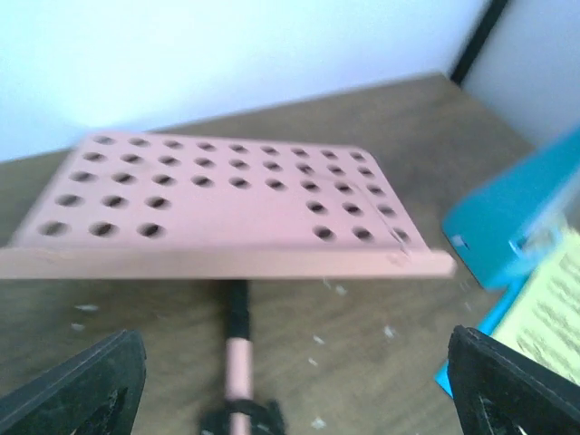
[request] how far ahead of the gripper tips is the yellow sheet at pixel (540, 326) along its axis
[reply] 9.5 inches
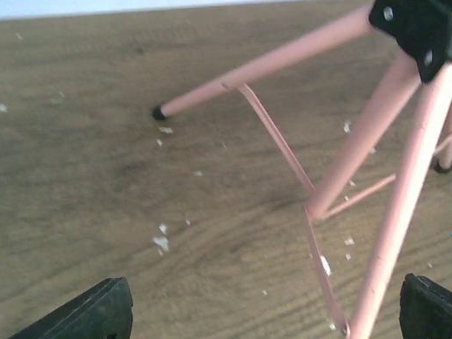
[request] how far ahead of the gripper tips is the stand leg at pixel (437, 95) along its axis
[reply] 3.1 inches
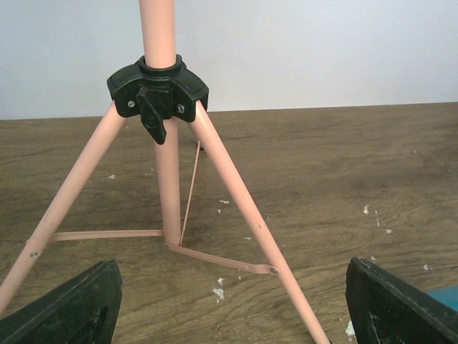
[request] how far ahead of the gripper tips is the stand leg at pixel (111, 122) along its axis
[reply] 4.1 inches
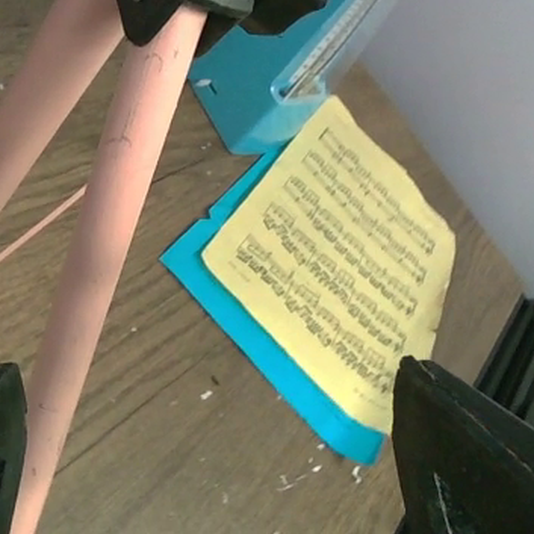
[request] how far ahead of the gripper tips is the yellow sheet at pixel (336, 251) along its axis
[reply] 14.9 inches
